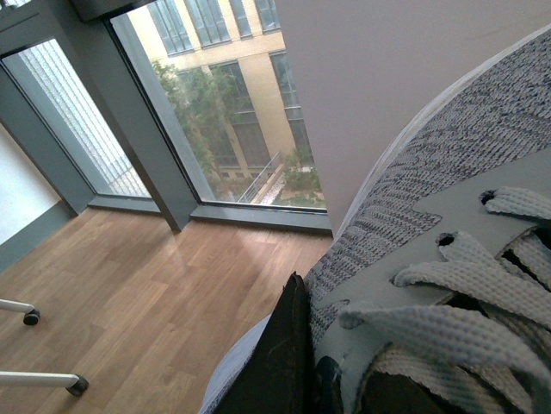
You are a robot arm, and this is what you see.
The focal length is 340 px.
Operator: What distance separates point (393, 315) from the camera?
Robot: 6.5cm
Operator: How much distance lies between point (247, 304) and point (192, 339), point to point?
Robot: 19.1cm
Operator: Between point (170, 216) and point (247, 304), what's closest to the camera?
Robot: point (247, 304)
Operator: Give me the range from the camera to point (396, 381).
Robot: 6.2cm
Operator: Please estimate how far point (393, 315) lies from point (396, 381).
Robot: 1.2cm
Operator: Find which of point (512, 95) and point (442, 313) lies farther from the camera.
Robot: point (512, 95)
Operator: Depth of point (192, 339) from the viewer?
Robot: 102.2cm
Operator: Estimate the true distance between point (170, 216) and point (442, 313).
Robot: 150.1cm
